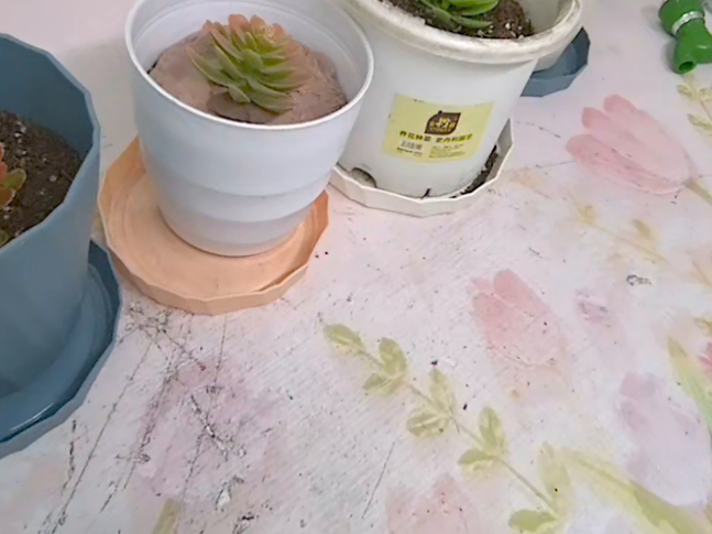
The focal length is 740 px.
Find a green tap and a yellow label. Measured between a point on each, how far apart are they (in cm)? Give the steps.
Green tap: pixel (697, 44), depth ≈ 69.4 cm
Yellow label: pixel (433, 131), depth ≈ 45.8 cm
Offset across the image ≈ 27.1 cm
Depth offset = 69.4 − 45.8 = 23.6 cm
Distance = √(offset across the image² + depth offset²) = √(27.1² + 23.6²) = 35.9 cm
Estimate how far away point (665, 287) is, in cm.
51.3
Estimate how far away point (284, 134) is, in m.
0.354
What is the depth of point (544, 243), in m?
0.513
